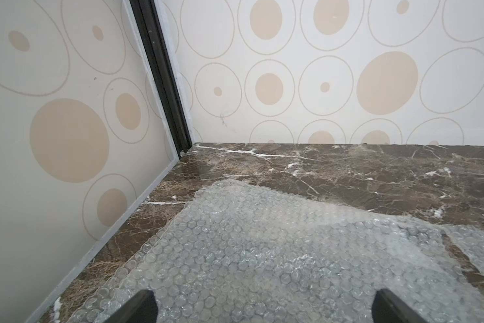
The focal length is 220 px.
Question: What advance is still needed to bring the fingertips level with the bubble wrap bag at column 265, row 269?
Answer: 97 millimeters.

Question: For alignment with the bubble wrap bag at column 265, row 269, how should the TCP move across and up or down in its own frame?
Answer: 2 millimeters to the right; 90 millimeters down.

